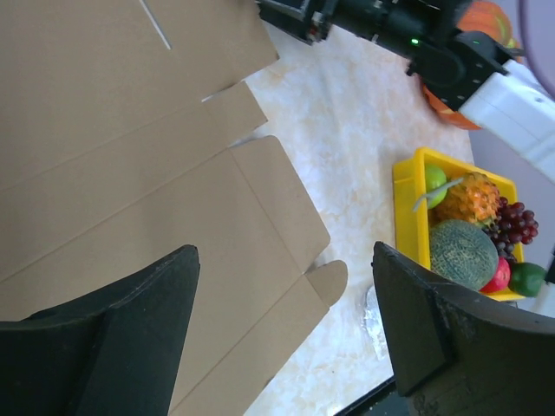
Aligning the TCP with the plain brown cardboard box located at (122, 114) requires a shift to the left.
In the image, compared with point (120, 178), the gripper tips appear lower.
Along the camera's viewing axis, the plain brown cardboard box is 12.8in out.
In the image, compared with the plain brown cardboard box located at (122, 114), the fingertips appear lower.
